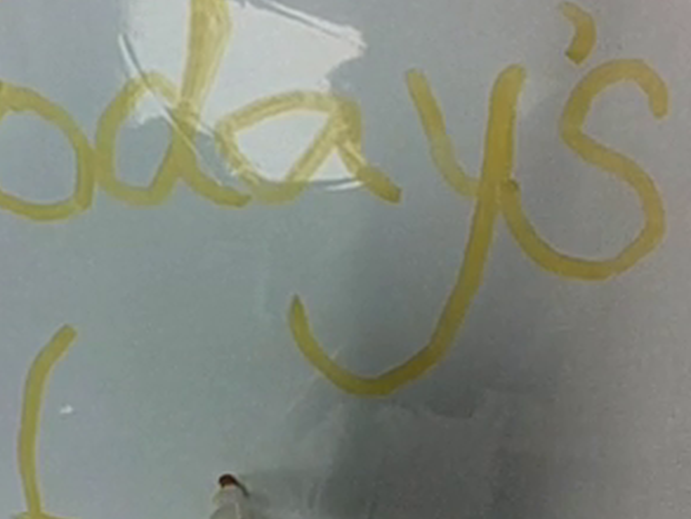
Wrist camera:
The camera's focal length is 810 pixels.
Q: the depth at the point at (x=597, y=109) (m)? Tell me briefly.
A: That's 0.116 metres.
Q: Estimate how far from the lens the point at (x=31, y=267) is. [m] Tell me briefly.
A: Estimated at 0.132 metres.
Q: Looking at this photo, what's the depth of the point at (x=95, y=338) (m)? Tell me briefly.
A: 0.135 metres or so.
Q: Tell me the distance from the camera to the point at (x=239, y=267). [m] Tell me briefly.
A: It's about 0.129 metres away.
Q: Distance between the point at (x=515, y=196) and the point at (x=668, y=475) please
[m] Tell me briefly.
A: About 0.057 metres, straight-line.
Q: Checking: how far is the point at (x=31, y=267) from the point at (x=95, y=338) (m)? Tell me briefly.
A: They're about 0.017 metres apart.
Q: Estimate how far the point at (x=239, y=267) lies from the point at (x=104, y=142) in the physical scene. [m] Tell me briefly.
A: About 0.029 metres apart.
Q: How far does the camera sit from the point at (x=668, y=475) (m)? Tell me briefly.
A: 0.133 metres, roughly.
